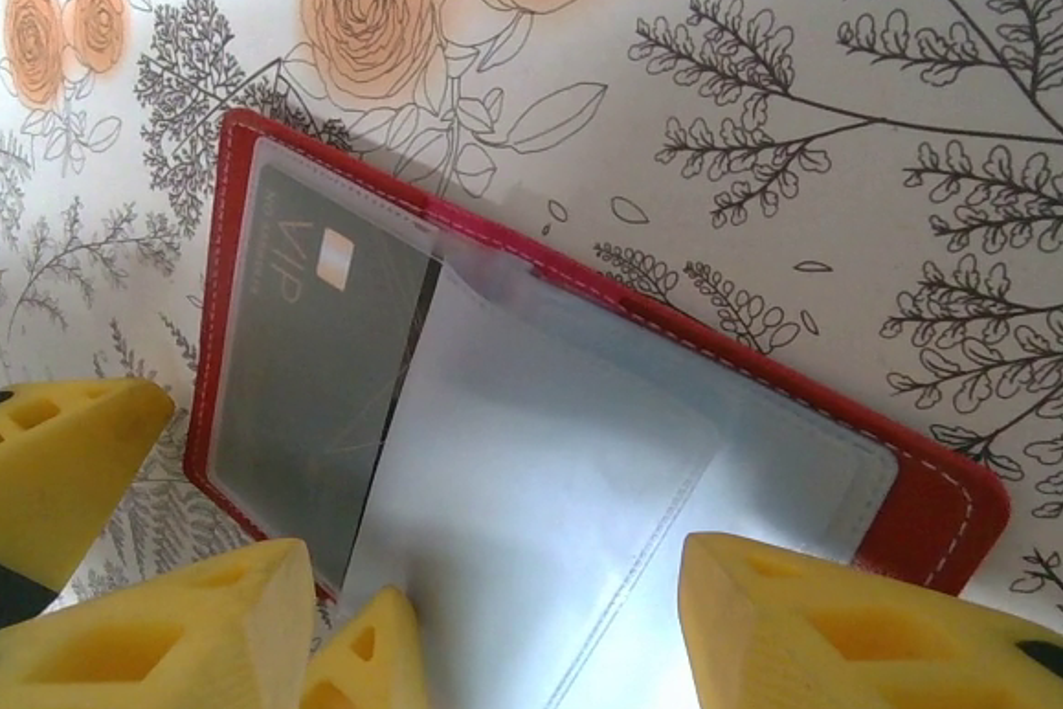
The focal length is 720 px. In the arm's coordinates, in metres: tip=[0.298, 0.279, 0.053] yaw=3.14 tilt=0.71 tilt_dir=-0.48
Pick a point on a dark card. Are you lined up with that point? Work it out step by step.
Dark card: pixel (333, 294)
Going straight down, the gripper lands at: (611, 488)
Gap right in the picture ≈ -0.062 m
Gap up in the picture ≈ 0.029 m
Picture right, in the arm's axes = (cos(yaw), sin(yaw)) = (cos(3.14), sin(3.14)) = (-1.000, 0.002)
Picture up, in the arm's axes = (-sin(yaw), cos(yaw)) = (-0.002, -1.000)
Move = gap right * picture right + gap up * picture up = -0.062 * (-1.000, 0.002) + 0.029 * (-0.002, -1.000) = (0.062, -0.029) m
New position = tip + move = (0.298, 0.279) + (0.062, -0.029) = (0.360, 0.250) m
Length of the move = sqrt(0.062^2 + (-0.029)^2) = 0.068 m
Lined up (within 0.02 m)? 0.068 >= 0.02, so no
